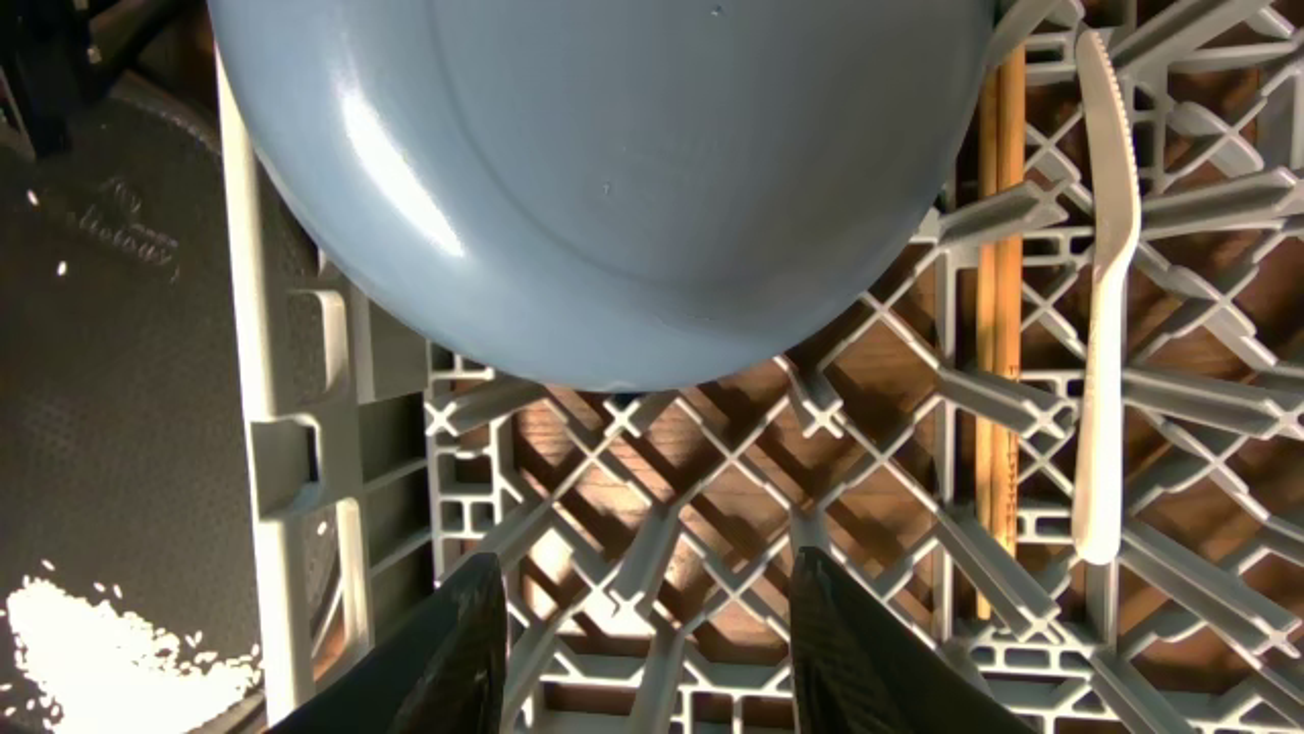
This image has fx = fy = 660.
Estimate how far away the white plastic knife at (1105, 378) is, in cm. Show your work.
Physical size ≈ 15.9 cm
Edges: (1104, 561), (1109, 60)
Size in the image = √((1109 - 1104)² + (561 - 60)²) = 501 px
Distance = focal length · physical size / size in the image = 660 · 15.9 / 501 = 20.9 cm
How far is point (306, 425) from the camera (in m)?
0.21
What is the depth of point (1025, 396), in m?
0.17
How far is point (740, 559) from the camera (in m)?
0.27
